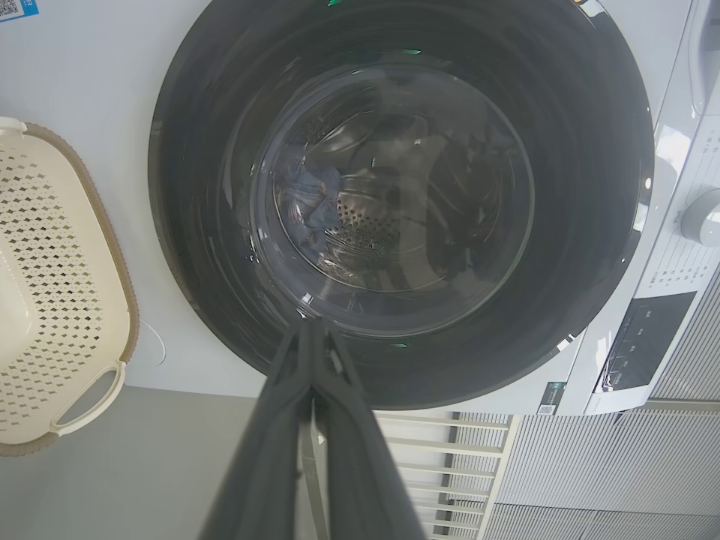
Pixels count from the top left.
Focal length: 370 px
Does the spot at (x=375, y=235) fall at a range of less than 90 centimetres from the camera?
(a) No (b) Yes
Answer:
b
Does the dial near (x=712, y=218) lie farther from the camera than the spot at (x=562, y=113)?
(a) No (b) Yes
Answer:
b
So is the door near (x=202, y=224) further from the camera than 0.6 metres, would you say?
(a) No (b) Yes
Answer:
a
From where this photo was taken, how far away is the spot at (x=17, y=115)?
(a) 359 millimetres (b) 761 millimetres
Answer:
a
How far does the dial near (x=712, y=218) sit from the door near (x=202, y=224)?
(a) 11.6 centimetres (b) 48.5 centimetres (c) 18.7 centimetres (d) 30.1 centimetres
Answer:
b
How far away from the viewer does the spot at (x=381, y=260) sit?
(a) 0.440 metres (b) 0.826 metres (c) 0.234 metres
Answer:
a
